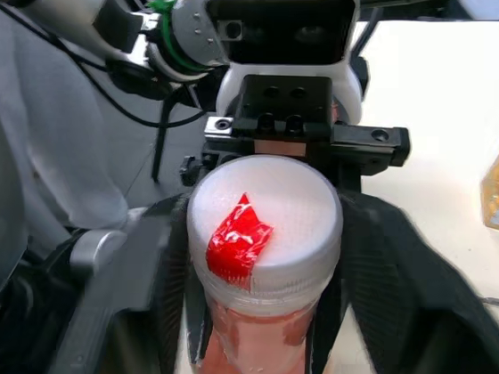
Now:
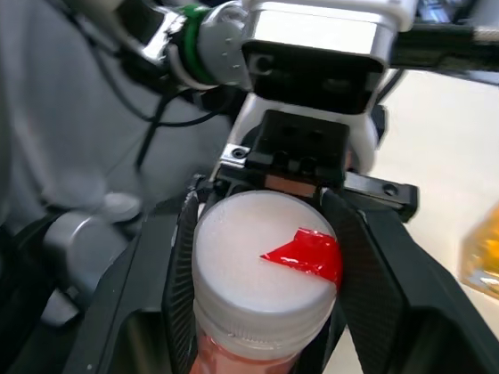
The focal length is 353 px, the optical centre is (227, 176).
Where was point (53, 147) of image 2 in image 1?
[69, 173]
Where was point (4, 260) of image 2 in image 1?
[34, 286]
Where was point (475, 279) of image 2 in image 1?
out of view
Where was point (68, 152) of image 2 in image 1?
[84, 176]
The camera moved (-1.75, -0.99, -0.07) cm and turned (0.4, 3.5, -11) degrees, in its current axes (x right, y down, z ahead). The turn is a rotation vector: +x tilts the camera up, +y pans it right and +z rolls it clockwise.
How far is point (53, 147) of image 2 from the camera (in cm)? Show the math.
Match in image 1: (69, 173)
Lens distortion: small
Corrected for the turn = (69, 173) rotated by (-0.4, -3.5, 11) degrees = (46, 142)
Disparity in x = 46 - 53 = -7 px, too small to triangulate
Depth ≈ 85.8 cm
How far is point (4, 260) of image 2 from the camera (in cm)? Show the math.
Match in image 1: (34, 286)
Lens distortion: small
Corrected for the turn = (34, 286) rotated by (-0.4, -3.5, 11) degrees = (-14, 250)
Disparity in x = -14 - 4 = -18 px
Pixels from centre = -14 - 227 = -241 px
Depth = (focal length × move right - pixels from centre × move ahead) / disparity = (353 × (-1.75) - (-241) × (-0.07)) / (-18) = (-617.75 - 16.87) / (-18) = -634.62 / (-18) = 35.3 cm
